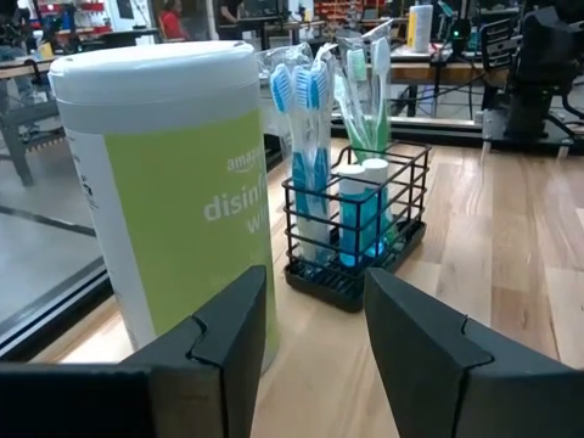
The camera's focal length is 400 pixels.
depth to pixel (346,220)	32.9 centimetres.
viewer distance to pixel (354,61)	37.1 centimetres.
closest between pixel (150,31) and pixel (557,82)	Pixel (557,82).
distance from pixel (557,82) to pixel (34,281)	191.6 centimetres.
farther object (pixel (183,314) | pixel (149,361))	Pixel (183,314).
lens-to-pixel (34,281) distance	166.5 centimetres.
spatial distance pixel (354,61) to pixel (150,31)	393.9 centimetres.
